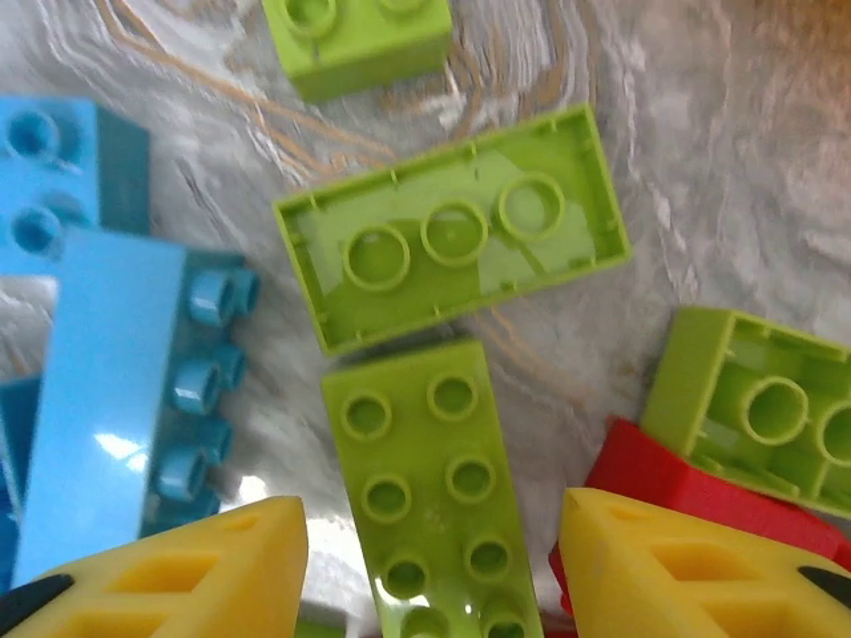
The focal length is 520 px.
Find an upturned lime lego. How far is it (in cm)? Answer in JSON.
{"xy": [452, 245], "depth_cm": 10.5}
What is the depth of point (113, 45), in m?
0.11
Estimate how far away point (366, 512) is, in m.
0.10
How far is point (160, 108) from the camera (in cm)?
10.9
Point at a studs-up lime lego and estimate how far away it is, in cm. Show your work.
Pixel: (426, 465)
Endpoints: (354, 520), (513, 485)
Size in pixels = sqrt((513 - 354)^2 + (520 - 485)^2) = 163 px
Actual size: about 3.1 cm
Distance from the camera = focal length * actual size / size in pixels = 520 * 3.1 / 163 = 9.9 cm
